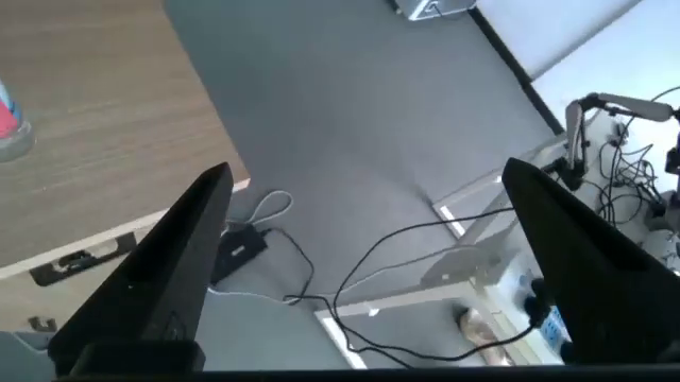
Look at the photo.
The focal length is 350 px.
farther one between the surface at (189, 37) and the surface at (22, 47)	surface at (189, 37)
closer: the surface at (276, 58) or the surface at (478, 19)	surface at (276, 58)
camera depth of the surface at (465, 128) (metres)	1.86
range to the surface at (565, 94) (metres)	2.11
the surface at (520, 132) depth (from camera) (metres)	2.09
Euclidean the surface at (465, 128)–the surface at (478, 19) (metres)	0.91
